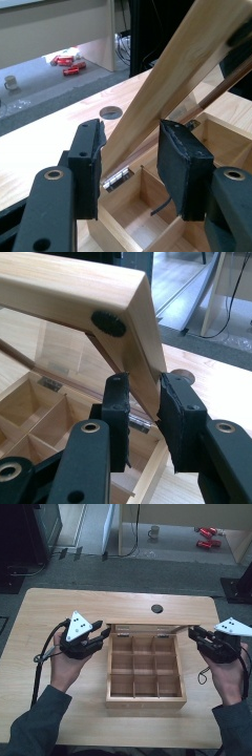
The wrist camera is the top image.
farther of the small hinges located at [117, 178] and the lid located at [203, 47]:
small hinges
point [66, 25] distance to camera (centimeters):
161.9
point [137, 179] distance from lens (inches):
10.9
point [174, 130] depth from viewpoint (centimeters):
9.3
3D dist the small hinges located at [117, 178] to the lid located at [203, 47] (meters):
0.208
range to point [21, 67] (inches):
88.2
